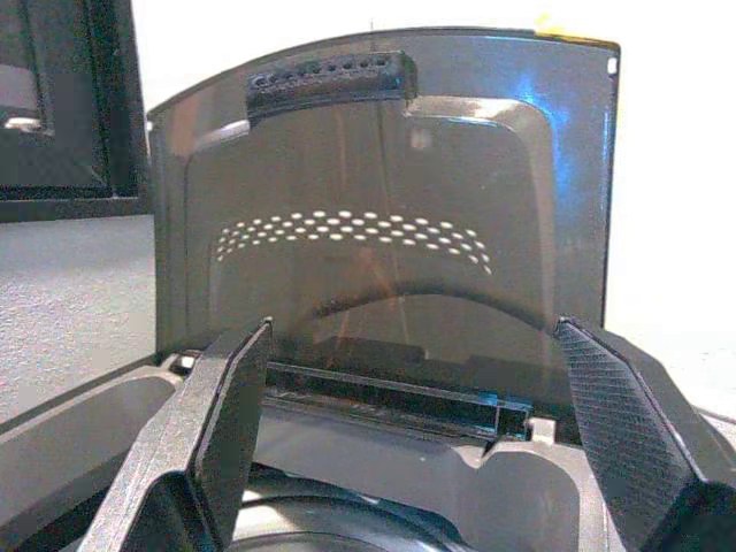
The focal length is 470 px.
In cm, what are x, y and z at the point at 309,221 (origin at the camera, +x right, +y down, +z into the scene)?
(-5.2, -4.3, 41.6)

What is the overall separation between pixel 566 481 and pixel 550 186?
192 millimetres

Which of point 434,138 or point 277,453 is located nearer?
point 434,138

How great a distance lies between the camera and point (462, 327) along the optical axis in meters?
0.370

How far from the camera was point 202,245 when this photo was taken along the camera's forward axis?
47.2 centimetres

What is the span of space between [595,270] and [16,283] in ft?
1.968

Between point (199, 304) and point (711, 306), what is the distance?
0.511 m

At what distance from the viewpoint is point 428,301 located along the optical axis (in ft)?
1.256

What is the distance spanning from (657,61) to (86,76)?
667 millimetres

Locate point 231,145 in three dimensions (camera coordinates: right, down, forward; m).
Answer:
(-0.130, -0.118, 0.442)

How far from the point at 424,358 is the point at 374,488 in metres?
0.117

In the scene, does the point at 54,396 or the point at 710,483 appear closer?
the point at 710,483

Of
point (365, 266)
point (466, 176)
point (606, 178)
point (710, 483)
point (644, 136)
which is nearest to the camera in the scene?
point (710, 483)

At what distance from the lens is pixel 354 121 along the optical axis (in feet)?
1.237

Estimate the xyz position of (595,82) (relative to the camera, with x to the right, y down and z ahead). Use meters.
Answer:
(0.151, -0.125, 0.309)

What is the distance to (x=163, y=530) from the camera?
66mm

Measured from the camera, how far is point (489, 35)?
1.086 feet

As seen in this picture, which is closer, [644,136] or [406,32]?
[406,32]

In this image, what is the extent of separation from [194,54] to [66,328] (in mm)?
404

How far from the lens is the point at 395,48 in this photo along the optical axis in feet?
1.170

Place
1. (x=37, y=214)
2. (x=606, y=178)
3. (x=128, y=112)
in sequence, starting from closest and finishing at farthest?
1. (x=606, y=178)
2. (x=37, y=214)
3. (x=128, y=112)

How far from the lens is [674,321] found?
1.530 feet

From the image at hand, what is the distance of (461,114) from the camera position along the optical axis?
13.51 inches
